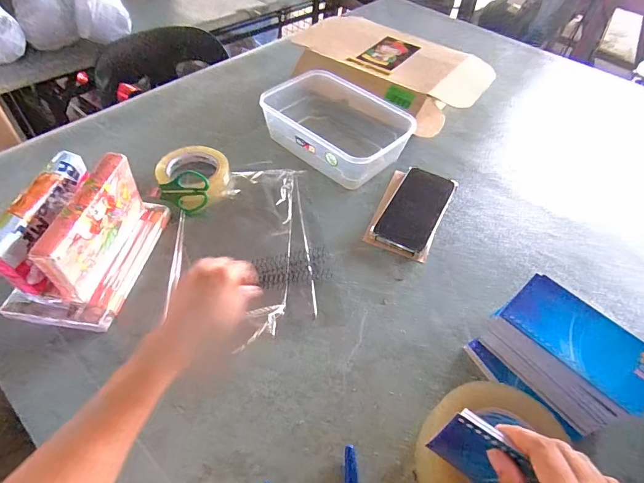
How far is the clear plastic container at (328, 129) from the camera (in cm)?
63.5
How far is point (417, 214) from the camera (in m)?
0.563
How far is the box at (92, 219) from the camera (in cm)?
43.0
